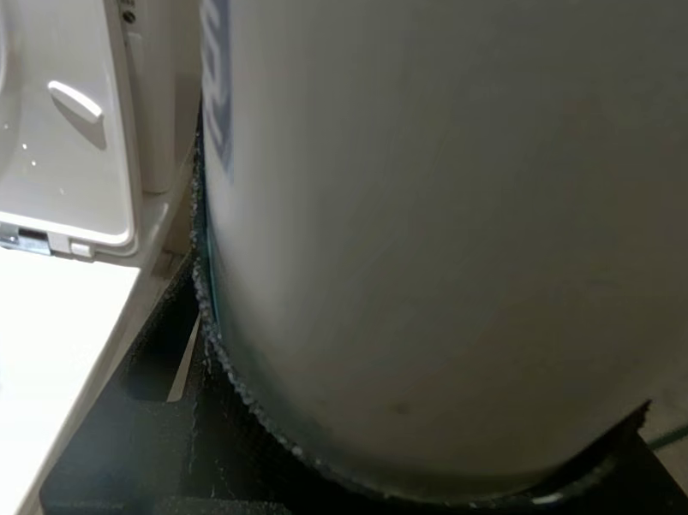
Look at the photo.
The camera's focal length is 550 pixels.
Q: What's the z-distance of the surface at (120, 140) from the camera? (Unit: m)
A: 0.445 metres
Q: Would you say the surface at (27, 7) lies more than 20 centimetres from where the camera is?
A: Yes
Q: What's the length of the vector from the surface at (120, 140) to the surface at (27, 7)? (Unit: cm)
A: 11.5 centimetres
